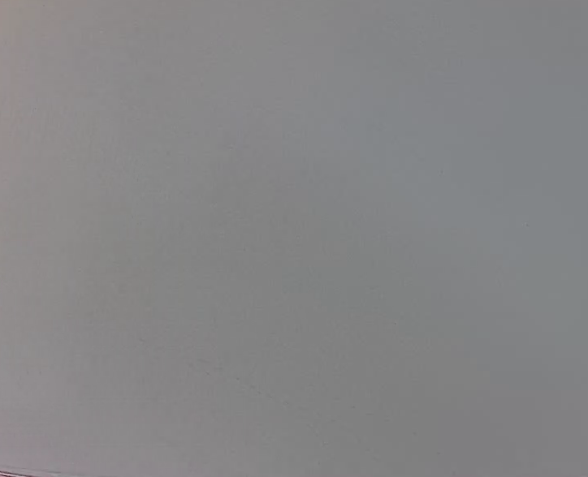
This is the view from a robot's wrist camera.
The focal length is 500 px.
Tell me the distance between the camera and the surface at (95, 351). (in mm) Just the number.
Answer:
397
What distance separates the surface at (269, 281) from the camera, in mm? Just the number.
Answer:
410
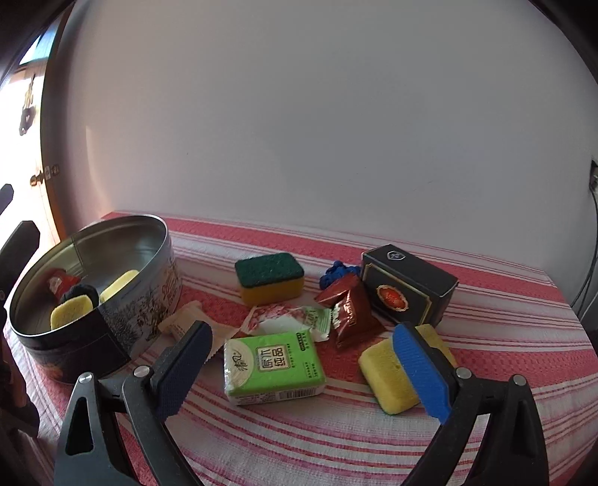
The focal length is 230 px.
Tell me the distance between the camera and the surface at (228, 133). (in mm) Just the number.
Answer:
346
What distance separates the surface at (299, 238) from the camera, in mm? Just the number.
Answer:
360
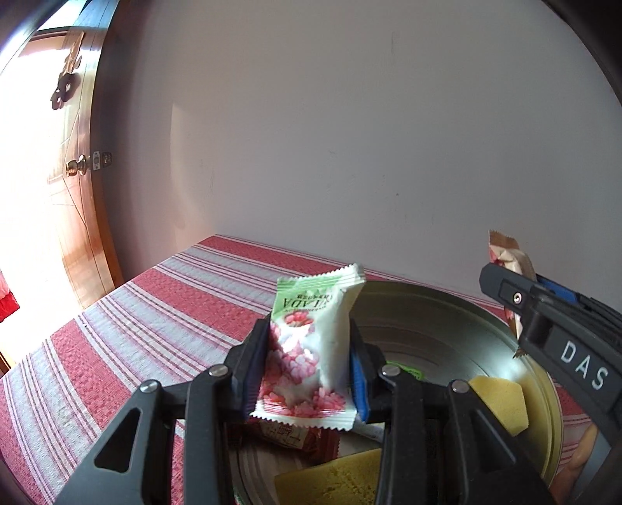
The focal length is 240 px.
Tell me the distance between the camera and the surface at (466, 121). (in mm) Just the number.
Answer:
247
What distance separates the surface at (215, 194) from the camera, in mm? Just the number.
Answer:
460
